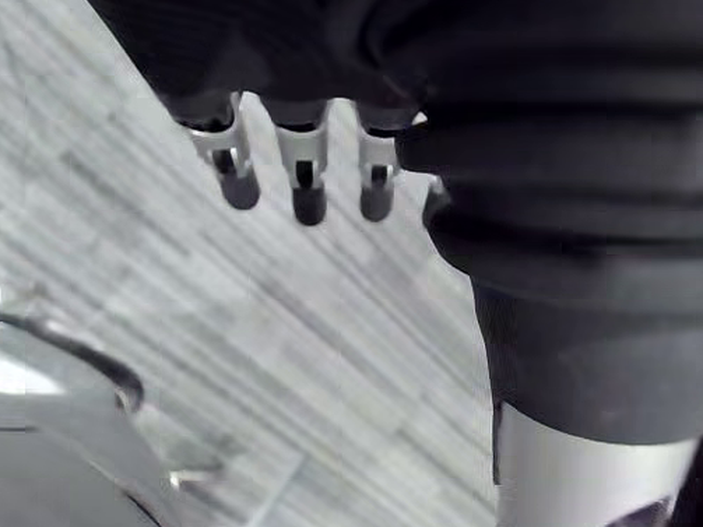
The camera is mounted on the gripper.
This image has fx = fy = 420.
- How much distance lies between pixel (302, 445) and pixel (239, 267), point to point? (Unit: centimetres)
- Roughly 29.1 centimetres.
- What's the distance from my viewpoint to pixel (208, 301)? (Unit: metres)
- Looks like 0.592 metres.
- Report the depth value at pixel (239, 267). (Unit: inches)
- The camera is 24.0 inches from pixel (239, 267).
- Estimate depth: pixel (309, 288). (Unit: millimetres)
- That's 654 millimetres.
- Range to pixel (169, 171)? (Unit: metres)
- About 0.579 metres.
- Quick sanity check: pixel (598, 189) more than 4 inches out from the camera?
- No.
